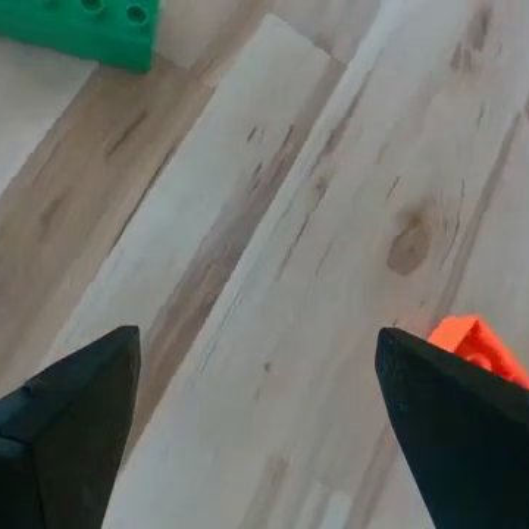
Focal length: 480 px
In a swap of the orange block at pixel (463, 335) and the green block at pixel (100, 30), is the orange block at pixel (463, 335)'s trip across the image toward the left or right? left
After mirroring the image left-to-right, would the orange block at pixel (463, 335) sit to the left or right of the green block at pixel (100, 30)? left
